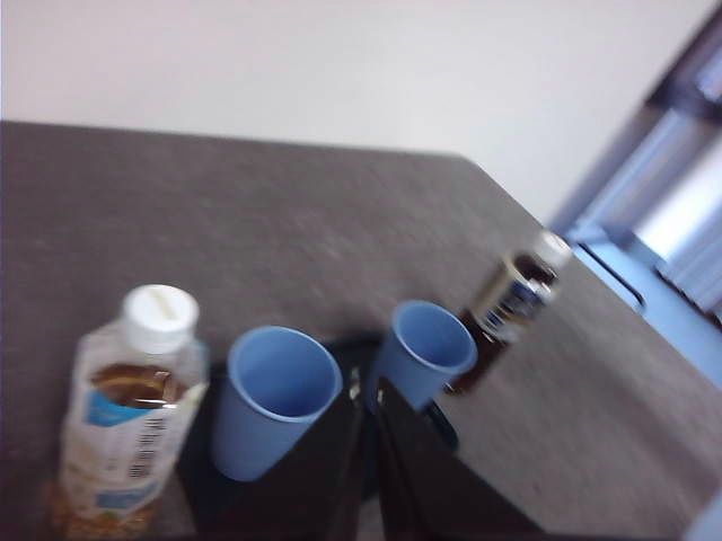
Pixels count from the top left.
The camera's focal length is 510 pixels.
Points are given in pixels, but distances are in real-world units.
The spot at (520, 205) and the spot at (220, 197) sit about 27.1 inches from each other.
The spot at (520, 205) has a depth from the camera of 44.3 inches.
The straight-line distance between the spot at (15, 65) and the spot at (451, 318) is 22.9 inches.
